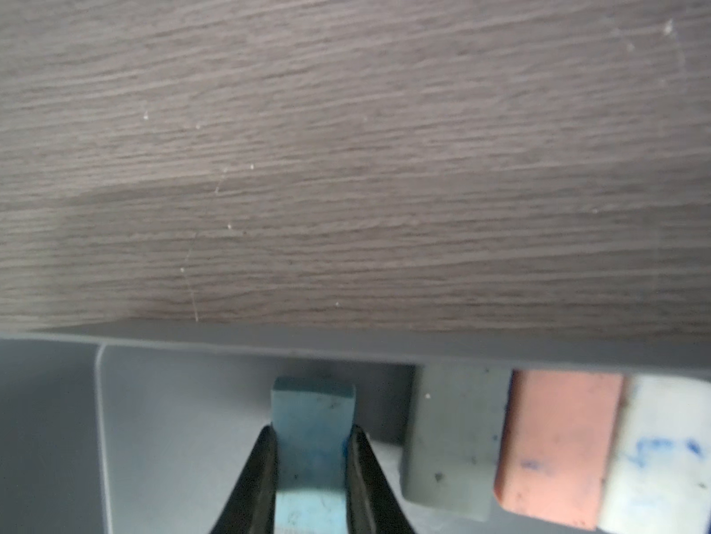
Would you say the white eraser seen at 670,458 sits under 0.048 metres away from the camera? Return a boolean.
False
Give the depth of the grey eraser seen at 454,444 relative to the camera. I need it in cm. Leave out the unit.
9.3
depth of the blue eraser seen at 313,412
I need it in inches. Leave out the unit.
3.2
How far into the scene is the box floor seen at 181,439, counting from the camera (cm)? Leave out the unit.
11.0
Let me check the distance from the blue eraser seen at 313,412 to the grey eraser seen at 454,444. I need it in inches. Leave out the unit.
1.7
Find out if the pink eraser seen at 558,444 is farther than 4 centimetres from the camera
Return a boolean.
True
